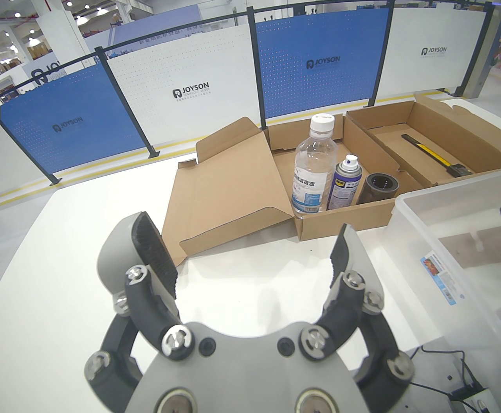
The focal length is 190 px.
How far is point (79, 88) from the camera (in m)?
1.816
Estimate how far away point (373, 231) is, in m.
0.326
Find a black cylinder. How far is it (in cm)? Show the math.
Pixel: (377, 188)
Edge pixels: (362, 189), (398, 183)
Span in the image = √((398 - 362)² + (189 - 183)²) = 36 px
Actual span ≈ 5.6 cm
Distance from the camera = focal length × actual span / span in the image = 190 × 5.6 / 36 = 29.6 cm
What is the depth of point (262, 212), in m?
0.268
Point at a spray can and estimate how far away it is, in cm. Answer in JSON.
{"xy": [345, 182], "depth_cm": 30.4}
